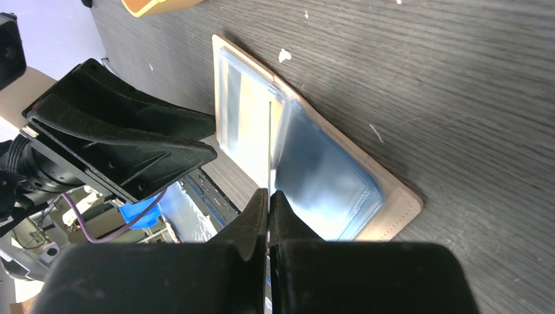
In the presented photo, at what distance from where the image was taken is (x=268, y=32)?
153mm

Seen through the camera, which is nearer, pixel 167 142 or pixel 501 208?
pixel 501 208

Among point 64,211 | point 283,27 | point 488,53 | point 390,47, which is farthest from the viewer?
point 64,211

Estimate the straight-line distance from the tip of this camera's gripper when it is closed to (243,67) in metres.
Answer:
0.081

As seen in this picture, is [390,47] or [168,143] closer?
[390,47]

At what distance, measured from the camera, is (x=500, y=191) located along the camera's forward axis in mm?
92

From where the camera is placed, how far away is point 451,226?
11.2cm

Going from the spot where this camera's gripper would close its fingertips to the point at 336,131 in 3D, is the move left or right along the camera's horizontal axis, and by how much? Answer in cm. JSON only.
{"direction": "right", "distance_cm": 3.4}

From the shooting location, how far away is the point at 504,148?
0.086 metres

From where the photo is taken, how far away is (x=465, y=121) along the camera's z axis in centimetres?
9.2

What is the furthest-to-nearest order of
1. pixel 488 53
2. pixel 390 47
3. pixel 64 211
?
1. pixel 64 211
2. pixel 390 47
3. pixel 488 53

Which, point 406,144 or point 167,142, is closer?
point 406,144

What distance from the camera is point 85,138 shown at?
190 millimetres

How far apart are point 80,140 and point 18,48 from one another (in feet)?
0.261

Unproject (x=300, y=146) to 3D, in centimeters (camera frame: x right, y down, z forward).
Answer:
(1.5, -0.8, 15.7)

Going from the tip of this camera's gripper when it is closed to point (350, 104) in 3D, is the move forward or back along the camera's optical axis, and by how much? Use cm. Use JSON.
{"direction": "back", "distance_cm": 2.1}

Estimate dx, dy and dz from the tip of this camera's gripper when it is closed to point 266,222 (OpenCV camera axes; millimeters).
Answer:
(0, 4, -49)

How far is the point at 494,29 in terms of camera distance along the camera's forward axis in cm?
7.7

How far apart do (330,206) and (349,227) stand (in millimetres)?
15

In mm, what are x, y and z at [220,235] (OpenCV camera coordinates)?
(-16, 23, 85)

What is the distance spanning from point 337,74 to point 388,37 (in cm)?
2.9

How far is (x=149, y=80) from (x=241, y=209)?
0.237 m

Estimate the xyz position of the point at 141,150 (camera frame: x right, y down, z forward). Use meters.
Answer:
(-0.102, -0.008, 0.216)

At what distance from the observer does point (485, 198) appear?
0.097 m

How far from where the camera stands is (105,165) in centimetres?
21.6

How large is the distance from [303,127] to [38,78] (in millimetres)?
228
